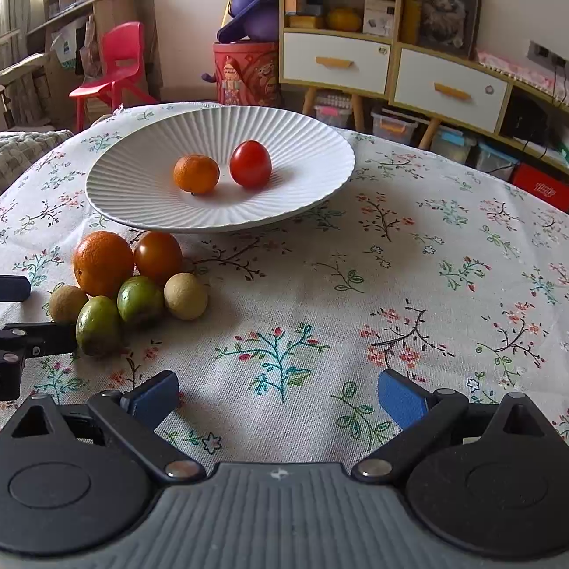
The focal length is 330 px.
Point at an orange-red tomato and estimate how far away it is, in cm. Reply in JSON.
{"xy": [158, 256], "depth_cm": 17.8}
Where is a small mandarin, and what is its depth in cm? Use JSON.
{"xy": [196, 173], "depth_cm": 22.7}
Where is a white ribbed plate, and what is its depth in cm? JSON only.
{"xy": [141, 197], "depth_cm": 22.0}
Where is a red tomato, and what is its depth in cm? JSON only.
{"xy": [250, 163], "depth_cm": 23.4}
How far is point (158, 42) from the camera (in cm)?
118.3
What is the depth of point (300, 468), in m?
0.06
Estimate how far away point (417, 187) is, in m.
0.28
